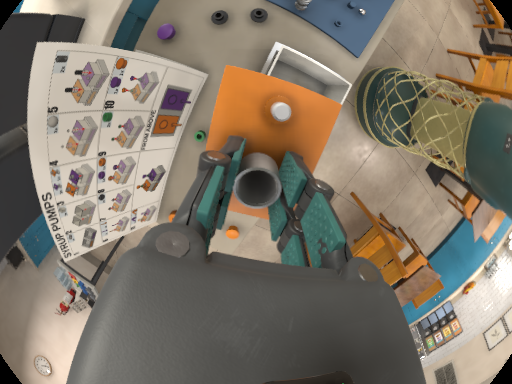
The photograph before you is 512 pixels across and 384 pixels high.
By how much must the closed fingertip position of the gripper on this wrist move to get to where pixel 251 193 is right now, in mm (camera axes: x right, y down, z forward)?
(-5, 7, 15)

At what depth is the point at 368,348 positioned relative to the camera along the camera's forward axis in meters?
0.023

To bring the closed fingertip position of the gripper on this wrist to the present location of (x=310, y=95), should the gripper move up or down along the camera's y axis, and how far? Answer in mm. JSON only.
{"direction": "up", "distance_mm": 63}

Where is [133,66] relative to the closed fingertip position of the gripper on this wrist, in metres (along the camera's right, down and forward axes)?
(-0.170, -0.168, 0.040)

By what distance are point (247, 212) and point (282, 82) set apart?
0.114 metres

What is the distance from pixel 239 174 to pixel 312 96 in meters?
0.076

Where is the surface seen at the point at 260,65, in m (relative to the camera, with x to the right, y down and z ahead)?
(0.009, -0.239, 0.288)

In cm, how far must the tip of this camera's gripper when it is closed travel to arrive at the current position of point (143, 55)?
24.5

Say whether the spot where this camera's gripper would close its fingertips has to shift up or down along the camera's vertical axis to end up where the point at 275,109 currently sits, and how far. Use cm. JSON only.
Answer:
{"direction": "up", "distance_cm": 4.5}

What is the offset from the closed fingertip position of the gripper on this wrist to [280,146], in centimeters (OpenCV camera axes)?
(1.8, -2.9, 0.6)

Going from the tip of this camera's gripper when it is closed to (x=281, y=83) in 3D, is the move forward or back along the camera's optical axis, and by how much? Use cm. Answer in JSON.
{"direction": "back", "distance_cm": 1.9}

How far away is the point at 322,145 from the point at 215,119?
0.084 metres

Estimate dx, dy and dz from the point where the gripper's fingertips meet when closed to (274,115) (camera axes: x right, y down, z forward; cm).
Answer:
(1.0, -4.2, -2.4)

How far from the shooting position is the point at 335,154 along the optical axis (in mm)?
1199

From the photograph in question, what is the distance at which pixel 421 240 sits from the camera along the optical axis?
5.747 feet

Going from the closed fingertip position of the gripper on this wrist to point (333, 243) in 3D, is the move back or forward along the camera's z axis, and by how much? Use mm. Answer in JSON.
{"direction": "back", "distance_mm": 68}

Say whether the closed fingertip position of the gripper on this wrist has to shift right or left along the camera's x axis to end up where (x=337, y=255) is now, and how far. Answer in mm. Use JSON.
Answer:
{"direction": "right", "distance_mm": 28}

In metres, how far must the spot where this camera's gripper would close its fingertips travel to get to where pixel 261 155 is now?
0.022

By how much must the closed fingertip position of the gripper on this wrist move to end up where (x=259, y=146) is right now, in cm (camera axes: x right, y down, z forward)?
(0.2, -2.9, 0.6)

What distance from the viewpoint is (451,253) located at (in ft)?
5.029
